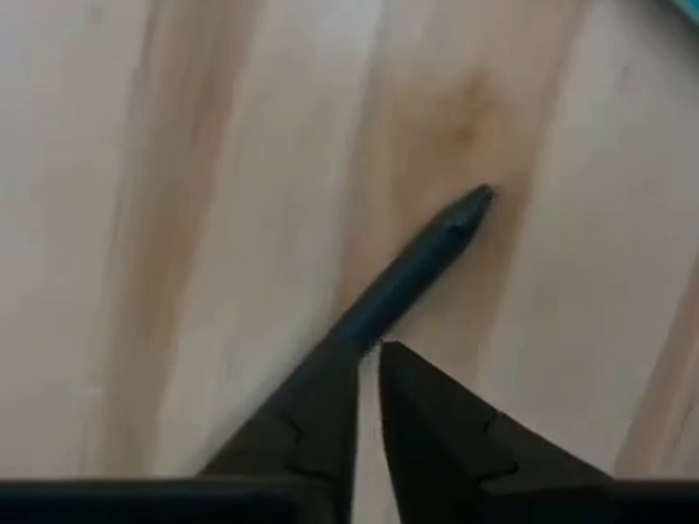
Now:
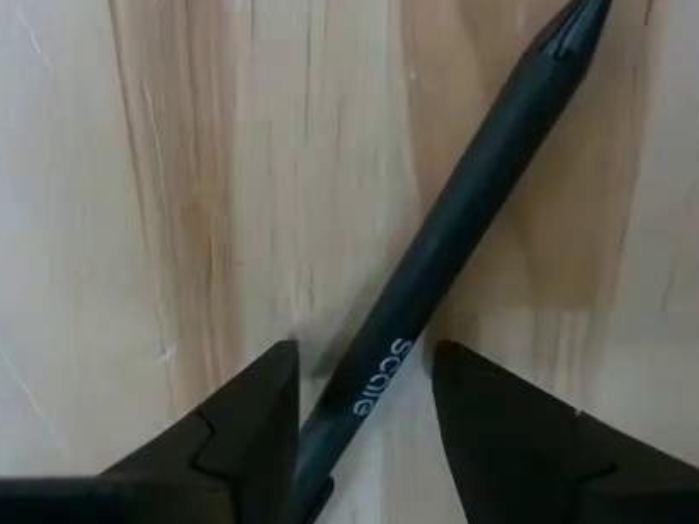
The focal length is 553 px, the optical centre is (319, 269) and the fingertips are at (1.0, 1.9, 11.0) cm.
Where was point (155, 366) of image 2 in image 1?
[85, 394]
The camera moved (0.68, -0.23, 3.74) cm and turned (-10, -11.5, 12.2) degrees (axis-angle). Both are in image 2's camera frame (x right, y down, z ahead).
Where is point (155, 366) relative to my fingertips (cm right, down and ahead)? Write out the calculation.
Same point in image 1: (85, 394)
Lens distortion: small
Corrected for the turn = (85, 394) rotated by (10, 11.5, -12.2) degrees = (230, 323)
Parallax in x = 230 - 155 = 75 px
Pixels from centre = 230 - 319 = -89 px
Depth = (focal length * move right - pixels from centre * move ahead) / parallax = (553 * 0.68 - (-89) * 3.74) / 75 = (376.04 - (-332.86)) / 75 = 708.9 / 75 = 9.5 cm
Right of the camera = (x - centre x) * depth / focal length = (155 - 319) * 9.5 / 553 = -2.8 cm
Down from the camera = (y - centre y) * depth / focal length = (366 - 269) * 9.5 / 553 = 1.7 cm
Offset = (right, down, depth) - fingertips = (-2.8, 1.7, 9.5) - (1.0, 1.9, 11.0) = (-3.8, -0.2, -1.5) cm
Between the fingers? maybe
